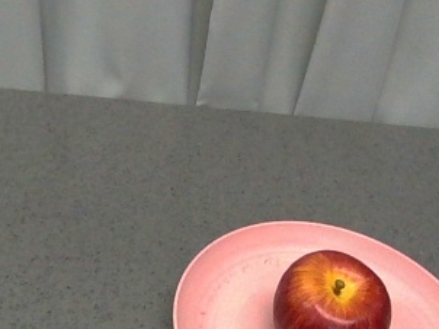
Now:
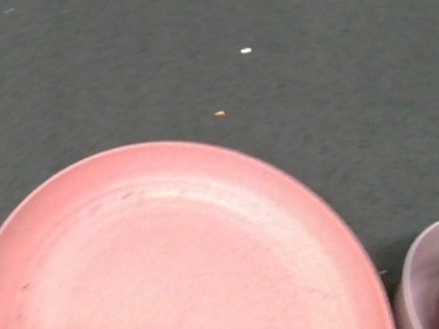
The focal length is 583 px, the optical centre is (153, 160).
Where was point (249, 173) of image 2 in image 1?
[358, 247]
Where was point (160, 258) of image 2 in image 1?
hidden
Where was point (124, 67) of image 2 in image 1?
[250, 181]
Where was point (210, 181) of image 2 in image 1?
hidden
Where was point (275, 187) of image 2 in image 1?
[379, 256]
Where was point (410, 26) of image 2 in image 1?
out of view
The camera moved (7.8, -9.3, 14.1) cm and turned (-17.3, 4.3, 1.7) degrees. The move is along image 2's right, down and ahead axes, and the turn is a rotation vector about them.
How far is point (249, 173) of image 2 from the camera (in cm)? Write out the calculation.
Match in image 1: (358, 247)
Lens distortion: small
Without the rotation = (358, 247) rotated by (17.3, -4.3, -1.7) degrees = (310, 64)
Disparity in y = 64 - 173 = -109 px
Pixels from centre = 64 - 160 = -96 px
Depth = (focal length * move down - pixels from centre * move ahead) / disparity = (583 * (-9.3) - (-96) * 14.1) / (-109) = (-5421.9 - (-1353.6)) / (-109) = -4068.3 / (-109) = 37.3 cm
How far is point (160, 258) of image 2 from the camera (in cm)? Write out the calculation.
Match in image 1: hidden, so can't triangulate
Estimated depth: about 35.0 cm
